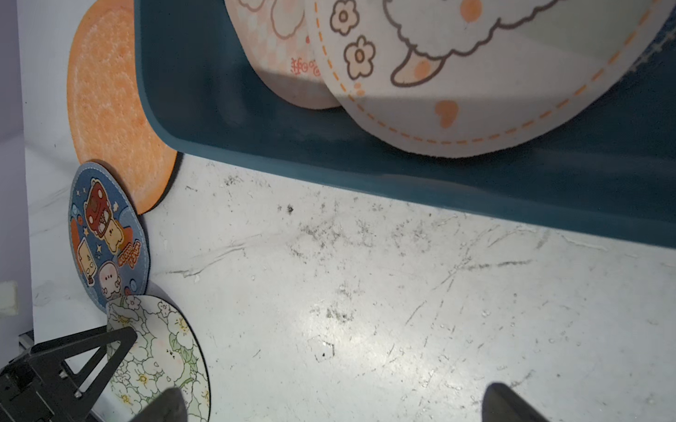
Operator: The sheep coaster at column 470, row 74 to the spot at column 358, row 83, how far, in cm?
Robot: Approximately 6.2 cm.
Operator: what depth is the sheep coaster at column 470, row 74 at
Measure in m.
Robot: Approximately 0.169 m.
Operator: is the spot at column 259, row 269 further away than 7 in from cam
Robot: Yep.
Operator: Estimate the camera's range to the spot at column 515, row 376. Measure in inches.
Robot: Approximately 7.3 in.
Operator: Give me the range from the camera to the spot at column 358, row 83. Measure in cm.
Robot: Approximately 19.3 cm.
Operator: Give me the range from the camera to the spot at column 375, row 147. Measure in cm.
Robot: Approximately 20.5 cm.
